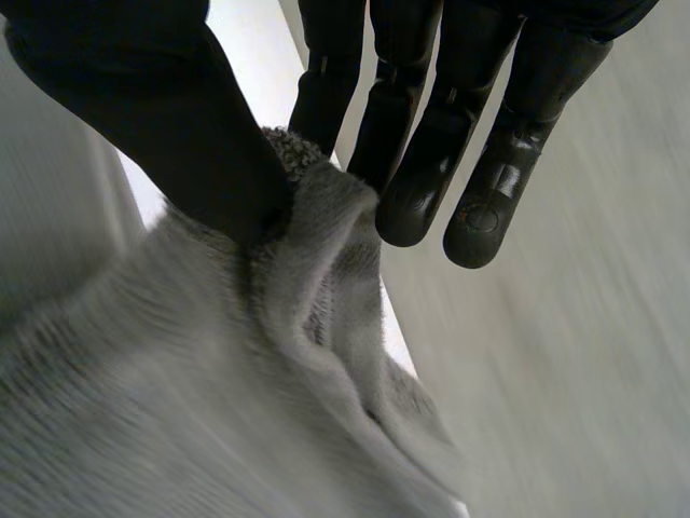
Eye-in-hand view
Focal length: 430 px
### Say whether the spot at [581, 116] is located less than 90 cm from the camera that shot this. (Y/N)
Y

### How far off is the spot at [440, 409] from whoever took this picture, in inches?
23.9 in

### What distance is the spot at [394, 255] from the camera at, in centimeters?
64.3 cm

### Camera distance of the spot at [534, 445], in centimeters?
55.3 cm

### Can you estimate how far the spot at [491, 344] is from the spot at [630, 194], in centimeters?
25.3 cm

